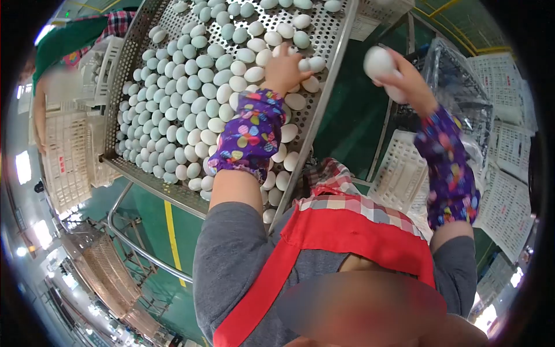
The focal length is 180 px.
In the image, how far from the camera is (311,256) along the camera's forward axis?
19.3 cm

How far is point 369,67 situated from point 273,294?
336 mm

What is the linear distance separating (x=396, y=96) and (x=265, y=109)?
0.241m

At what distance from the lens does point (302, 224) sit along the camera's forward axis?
0.230 m

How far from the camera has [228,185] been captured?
0.269m

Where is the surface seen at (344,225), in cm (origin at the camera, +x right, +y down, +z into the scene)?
(9.9, 6.7, 22.4)

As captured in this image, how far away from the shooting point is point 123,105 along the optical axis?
50.7 centimetres

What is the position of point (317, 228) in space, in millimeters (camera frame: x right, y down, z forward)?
(60, 69, 223)

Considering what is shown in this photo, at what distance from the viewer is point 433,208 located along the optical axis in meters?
0.235

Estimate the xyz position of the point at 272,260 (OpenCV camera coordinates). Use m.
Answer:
(0.000, 0.091, 0.177)

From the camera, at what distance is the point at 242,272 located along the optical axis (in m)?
0.154

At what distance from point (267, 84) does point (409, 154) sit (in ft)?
1.568

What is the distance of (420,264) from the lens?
155 millimetres

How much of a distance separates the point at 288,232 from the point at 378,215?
0.496 ft

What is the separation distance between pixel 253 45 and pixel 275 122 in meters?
0.289

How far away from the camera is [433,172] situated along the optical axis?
223mm

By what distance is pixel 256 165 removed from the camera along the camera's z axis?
326 millimetres

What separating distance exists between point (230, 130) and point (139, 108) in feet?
1.654
